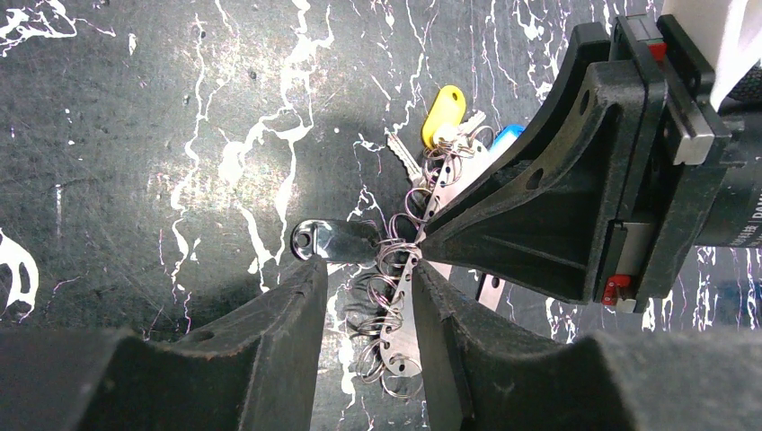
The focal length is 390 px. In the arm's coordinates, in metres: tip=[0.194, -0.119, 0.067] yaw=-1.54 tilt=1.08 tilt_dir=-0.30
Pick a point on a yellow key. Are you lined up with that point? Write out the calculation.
Yellow key: pixel (448, 108)
Where the gripper would land if lowered vertically: (312, 264)
Error right in the image ≈ 0.089 m
Error up in the image ≈ 0.099 m
Image right, in the arm's axes = (cos(yaw), sin(yaw)) = (cos(-1.54), sin(-1.54)) = (0.031, -1.000)
Image up, in the arm's axes = (-sin(yaw), cos(yaw)) = (1.000, 0.031)
Move = error right × image right + error up × image up = 0.089 × (0.031, -1.000) + 0.099 × (1.000, 0.031) = (0.102, -0.086) m
New position = tip + move = (0.194, -0.119) + (0.102, -0.086) = (0.296, -0.205) m
Distance to move = √(0.102² + (-0.086)²) = 0.133 m
Lined up (within 0.02 m)? 0.133 ≥ 0.02, so no
